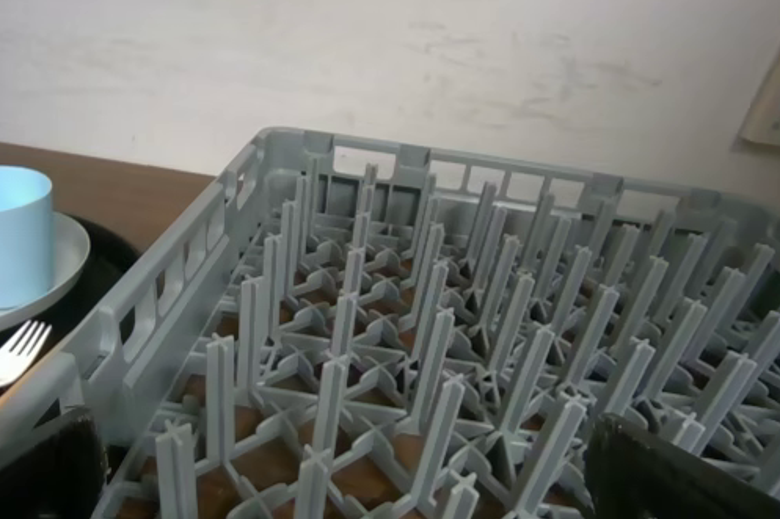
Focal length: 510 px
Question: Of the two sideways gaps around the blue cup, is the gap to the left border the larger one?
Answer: No

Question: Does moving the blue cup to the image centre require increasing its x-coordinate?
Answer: Yes

